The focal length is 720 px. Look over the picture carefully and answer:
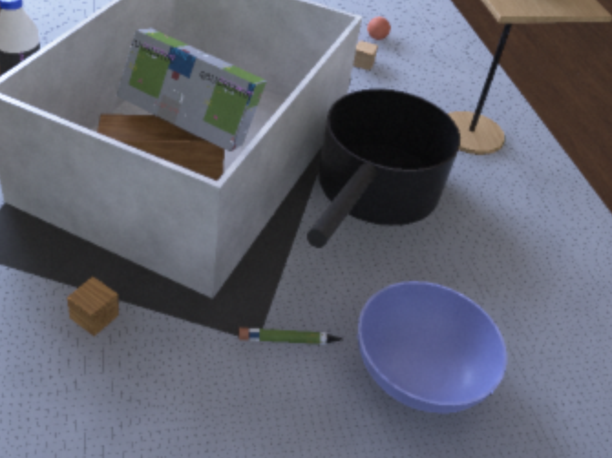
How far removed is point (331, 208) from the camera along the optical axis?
30.31 inches

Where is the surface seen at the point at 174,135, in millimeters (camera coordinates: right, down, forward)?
(-162, -115, 873)

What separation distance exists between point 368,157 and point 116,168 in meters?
0.399

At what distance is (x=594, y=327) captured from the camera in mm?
860

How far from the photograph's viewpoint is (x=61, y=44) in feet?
2.765

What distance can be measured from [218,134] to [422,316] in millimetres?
313

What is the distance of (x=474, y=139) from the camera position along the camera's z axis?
1.070 metres

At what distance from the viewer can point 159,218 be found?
0.762 metres

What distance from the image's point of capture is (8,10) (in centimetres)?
89.4

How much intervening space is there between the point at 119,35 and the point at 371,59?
0.419 meters

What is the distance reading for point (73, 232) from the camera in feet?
2.786

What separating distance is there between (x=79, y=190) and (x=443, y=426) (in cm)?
45.6

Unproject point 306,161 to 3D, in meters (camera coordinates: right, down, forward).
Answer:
(0.000, -0.092, 0.976)

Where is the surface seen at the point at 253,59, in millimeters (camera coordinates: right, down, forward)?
(-80, -258, 1073)

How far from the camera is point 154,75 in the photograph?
2.795 feet

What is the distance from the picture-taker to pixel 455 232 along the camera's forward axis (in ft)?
3.082
